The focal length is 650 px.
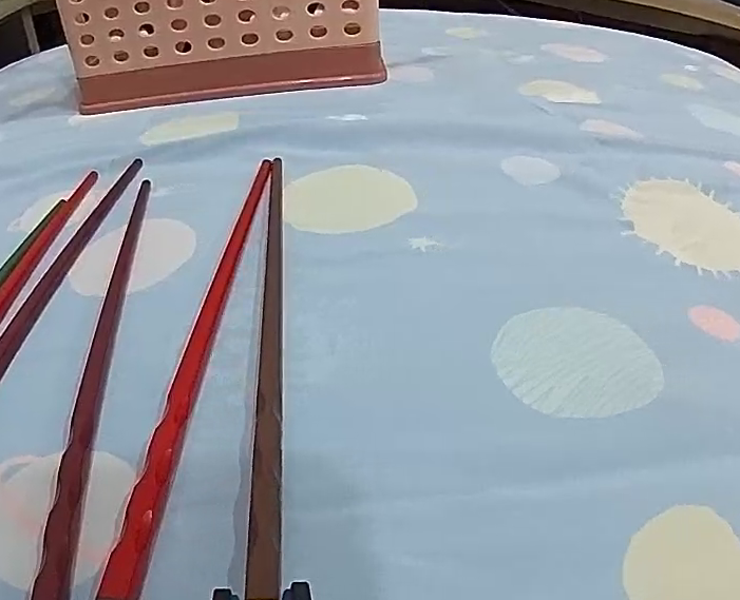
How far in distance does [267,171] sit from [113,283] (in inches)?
3.44

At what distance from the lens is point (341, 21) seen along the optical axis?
1.146ft

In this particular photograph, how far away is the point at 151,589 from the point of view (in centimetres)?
12.1

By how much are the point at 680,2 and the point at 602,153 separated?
464mm

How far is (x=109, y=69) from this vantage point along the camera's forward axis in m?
0.351

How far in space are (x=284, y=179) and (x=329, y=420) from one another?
13.3 centimetres

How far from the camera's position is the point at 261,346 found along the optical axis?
18.1cm

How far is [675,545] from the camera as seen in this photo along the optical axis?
12.9 cm

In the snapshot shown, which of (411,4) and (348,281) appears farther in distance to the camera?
(411,4)

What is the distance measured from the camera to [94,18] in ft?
1.090

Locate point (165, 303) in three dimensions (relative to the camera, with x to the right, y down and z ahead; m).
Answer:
(-0.064, 0.000, 0.201)

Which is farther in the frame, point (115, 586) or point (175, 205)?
point (175, 205)

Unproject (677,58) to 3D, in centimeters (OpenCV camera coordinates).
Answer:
(25.4, -20.9, 47.1)

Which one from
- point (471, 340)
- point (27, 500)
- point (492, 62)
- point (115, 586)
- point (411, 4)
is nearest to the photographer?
point (115, 586)

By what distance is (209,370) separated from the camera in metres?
0.174

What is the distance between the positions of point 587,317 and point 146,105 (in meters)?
0.283

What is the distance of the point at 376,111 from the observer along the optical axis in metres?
0.323

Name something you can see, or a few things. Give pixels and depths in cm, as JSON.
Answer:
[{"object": "desk", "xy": [576, 248], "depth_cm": 22.2}, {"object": "pink basket", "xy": [216, 5], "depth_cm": 33.2}, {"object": "brown chopstick", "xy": [265, 417], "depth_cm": 15.8}]
